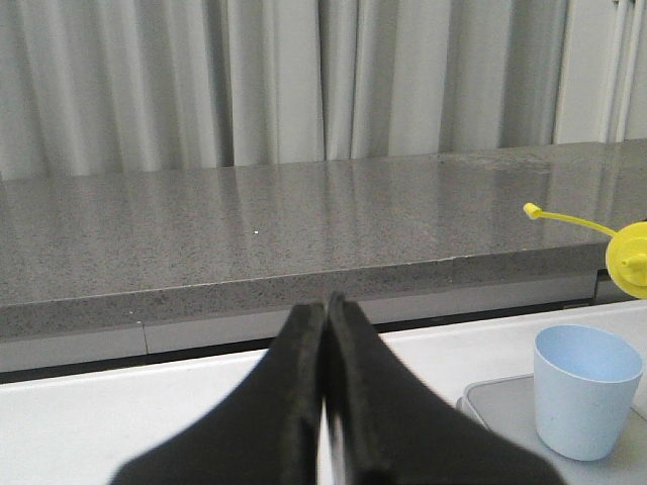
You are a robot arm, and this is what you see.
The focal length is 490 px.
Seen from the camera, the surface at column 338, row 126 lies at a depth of 45.8 inches.
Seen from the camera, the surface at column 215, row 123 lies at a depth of 44.0 inches.
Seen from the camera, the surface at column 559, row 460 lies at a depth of 14.9 inches.
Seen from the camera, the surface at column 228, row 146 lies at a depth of 45.5 inches.
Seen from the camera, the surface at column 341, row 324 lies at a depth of 4.2 inches.
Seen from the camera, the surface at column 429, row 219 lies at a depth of 29.2 inches.
